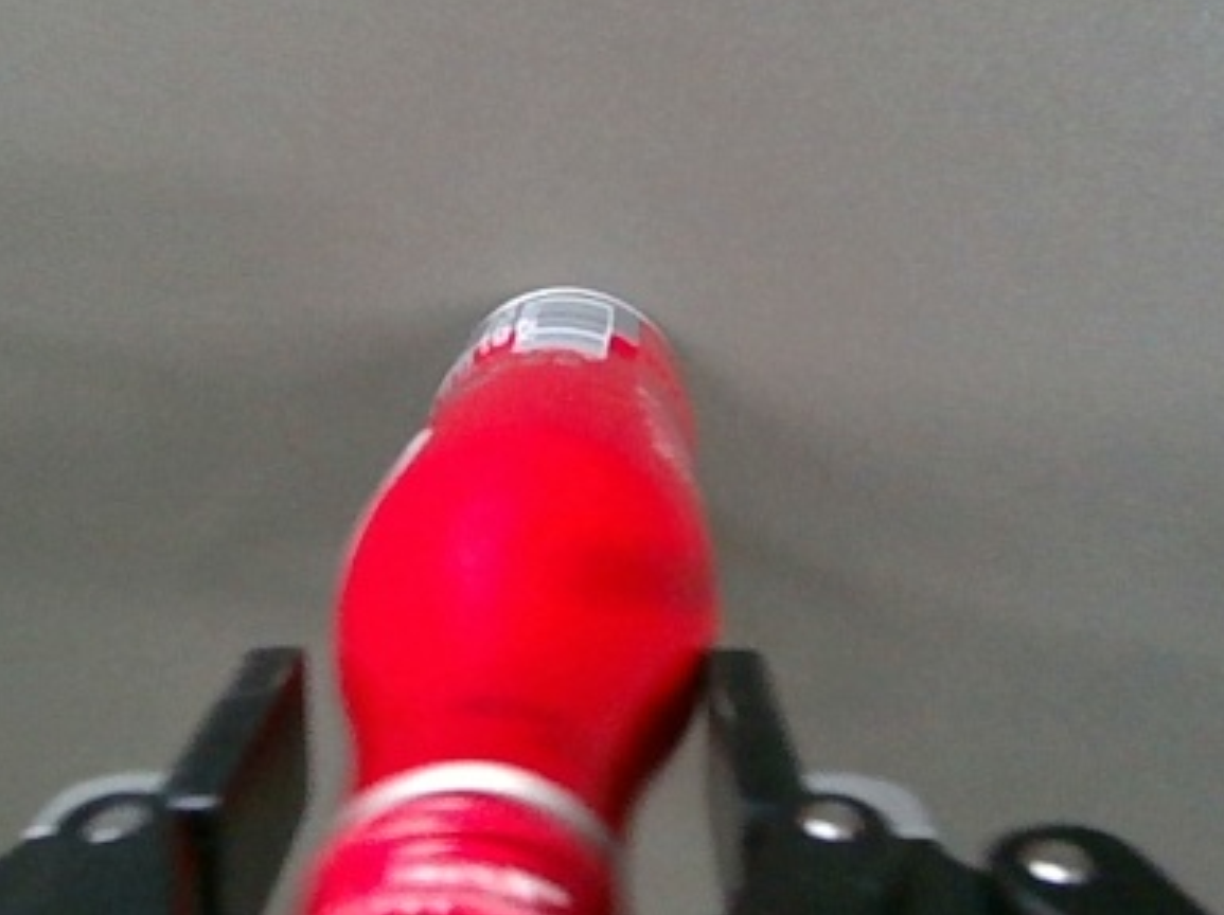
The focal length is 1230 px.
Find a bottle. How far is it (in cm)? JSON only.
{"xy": [529, 579], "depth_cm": 13.1}
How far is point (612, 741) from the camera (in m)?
0.120
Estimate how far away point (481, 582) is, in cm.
13.0
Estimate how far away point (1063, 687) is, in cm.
27.9
